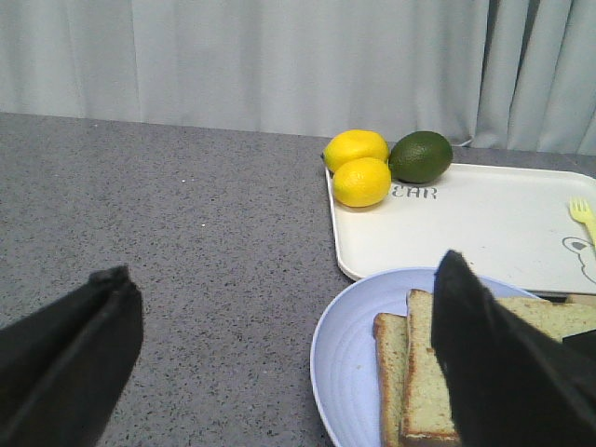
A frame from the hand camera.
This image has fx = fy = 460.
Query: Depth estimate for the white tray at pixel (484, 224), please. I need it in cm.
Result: Maybe 53.9 centimeters.
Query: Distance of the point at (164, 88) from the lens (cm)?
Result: 68.9 centimeters.
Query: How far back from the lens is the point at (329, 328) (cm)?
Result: It's about 34.0 centimeters away.
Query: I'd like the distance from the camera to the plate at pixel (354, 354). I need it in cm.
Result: Around 34.3 centimeters.
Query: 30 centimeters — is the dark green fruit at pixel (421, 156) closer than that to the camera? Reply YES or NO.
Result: NO.
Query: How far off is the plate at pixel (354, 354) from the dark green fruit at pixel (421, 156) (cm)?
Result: Around 30.8 centimeters.
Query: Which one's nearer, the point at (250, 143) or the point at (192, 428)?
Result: That's the point at (192, 428).
